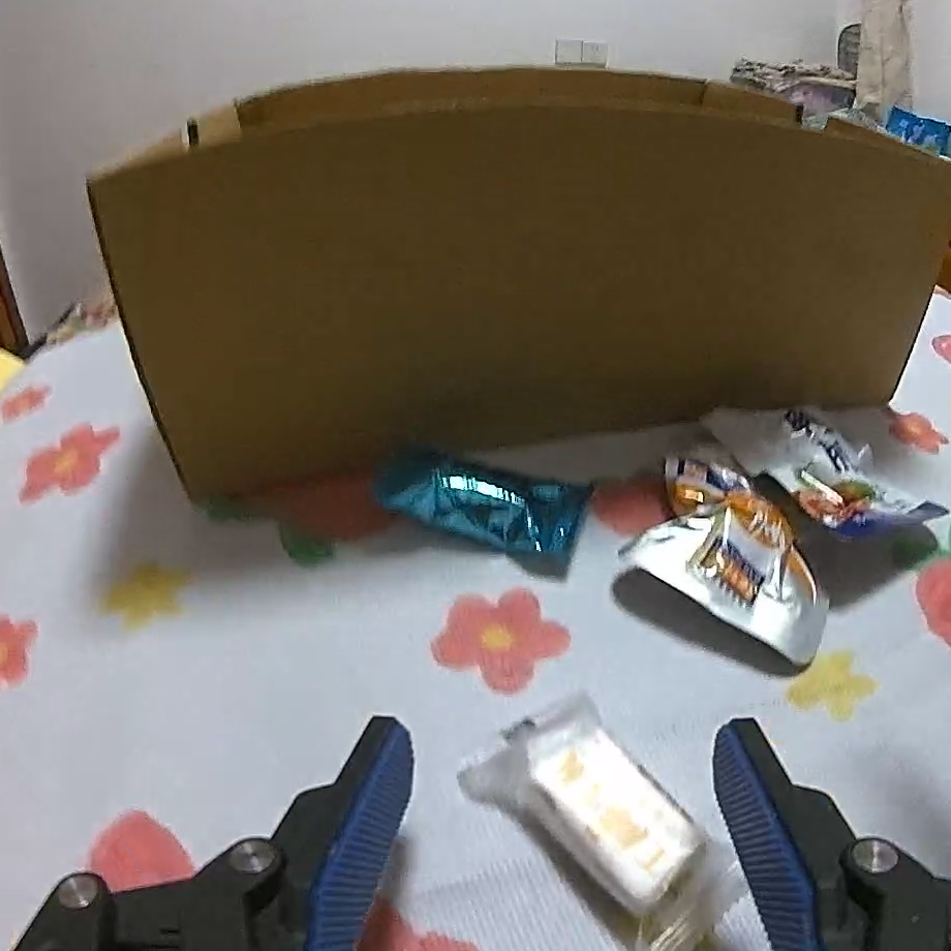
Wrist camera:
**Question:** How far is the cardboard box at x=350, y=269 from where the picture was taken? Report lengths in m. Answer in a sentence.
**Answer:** From the lens, the cardboard box at x=350, y=269 is about 0.158 m away.

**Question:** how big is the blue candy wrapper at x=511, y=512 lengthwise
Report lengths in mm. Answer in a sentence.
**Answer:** The true length of the blue candy wrapper at x=511, y=512, not its pixel size, is 65 mm.

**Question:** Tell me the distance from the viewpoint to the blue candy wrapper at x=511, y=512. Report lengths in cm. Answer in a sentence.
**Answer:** Along the camera's viewing axis, the blue candy wrapper at x=511, y=512 is 18.9 cm out.

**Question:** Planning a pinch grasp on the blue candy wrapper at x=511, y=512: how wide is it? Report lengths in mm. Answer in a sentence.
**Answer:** The blue candy wrapper at x=511, y=512 is approximately 24 mm in width.

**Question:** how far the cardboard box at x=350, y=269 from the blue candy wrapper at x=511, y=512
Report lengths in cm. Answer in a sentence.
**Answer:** The estimated distance from the blue candy wrapper at x=511, y=512 to the cardboard box at x=350, y=269 is 8.6 cm.

